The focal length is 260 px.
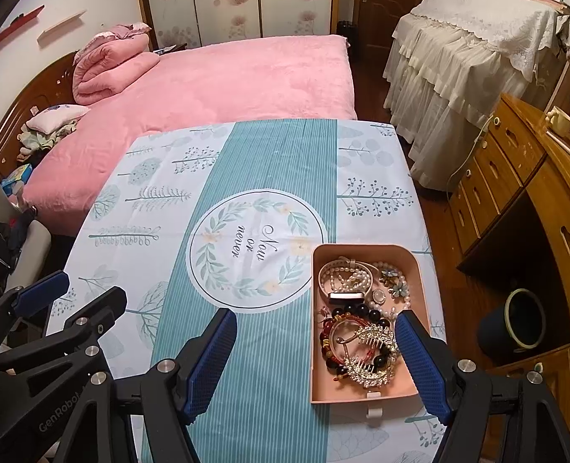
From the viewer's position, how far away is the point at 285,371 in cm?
26.8

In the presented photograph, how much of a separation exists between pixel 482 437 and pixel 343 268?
28.9 cm

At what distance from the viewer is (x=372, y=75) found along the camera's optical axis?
2.268m

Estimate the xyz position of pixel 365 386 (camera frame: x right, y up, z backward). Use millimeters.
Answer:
(83, -166, -230)

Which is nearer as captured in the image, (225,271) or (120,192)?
(225,271)

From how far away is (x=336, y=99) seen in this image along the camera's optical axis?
0.858m

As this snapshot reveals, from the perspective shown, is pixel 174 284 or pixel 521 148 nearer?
pixel 174 284

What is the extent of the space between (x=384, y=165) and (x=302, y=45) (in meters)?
1.487

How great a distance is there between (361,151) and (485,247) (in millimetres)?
805

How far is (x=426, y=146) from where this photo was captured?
109.2 cm

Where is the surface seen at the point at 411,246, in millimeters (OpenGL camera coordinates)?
(187, -21, -350)

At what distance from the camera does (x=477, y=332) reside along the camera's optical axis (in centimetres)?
82.2

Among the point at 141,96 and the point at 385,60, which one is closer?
the point at 141,96

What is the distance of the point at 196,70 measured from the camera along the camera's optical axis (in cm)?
127.7

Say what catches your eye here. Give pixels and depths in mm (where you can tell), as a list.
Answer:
- pearl necklace (346, 280)
- rhinestone hair comb (373, 351): 263 mm
- pink bed (221, 83): 1069 mm
- pink tray (321, 330): 291 mm
- dark bin (514, 326)

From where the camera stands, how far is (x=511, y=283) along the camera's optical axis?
905 mm

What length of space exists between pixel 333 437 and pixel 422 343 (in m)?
0.227

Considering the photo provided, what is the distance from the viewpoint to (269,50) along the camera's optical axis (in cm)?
136.2
